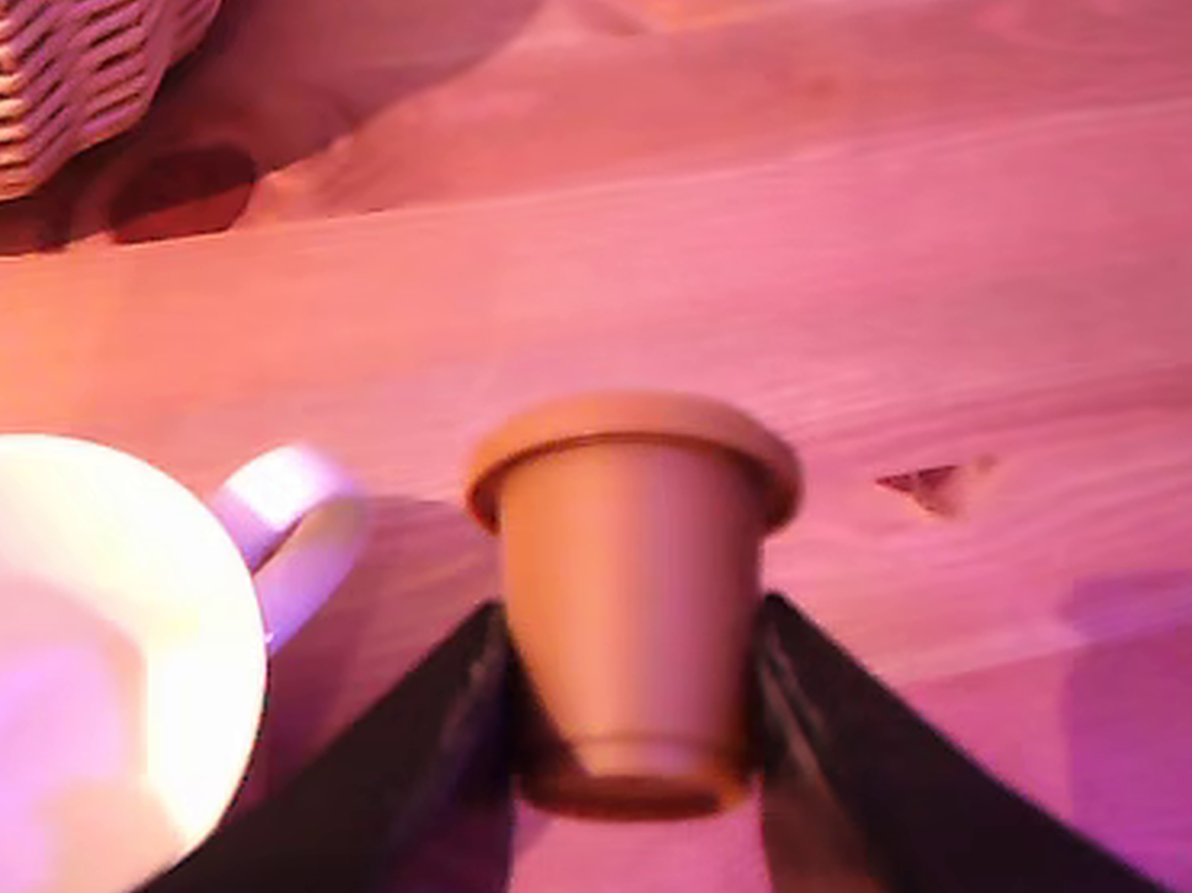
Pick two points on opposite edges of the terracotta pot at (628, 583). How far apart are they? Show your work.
True size: about 3.3 cm
Opposite edges: (634, 393), (634, 817)
Apparent size = 817 - 393 = 424 px
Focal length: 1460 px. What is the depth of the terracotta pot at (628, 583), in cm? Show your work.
Distance = focal length * true size / apparent size = 1460 * 3.3 / 424 = 11.4 cm
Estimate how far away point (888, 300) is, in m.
0.361
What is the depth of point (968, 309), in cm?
36.1
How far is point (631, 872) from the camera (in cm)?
28.4
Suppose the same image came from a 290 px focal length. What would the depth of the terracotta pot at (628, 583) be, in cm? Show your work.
Distance = focal length * true size / apparent size = 290 * 3.3 / 424 = 2.3 cm
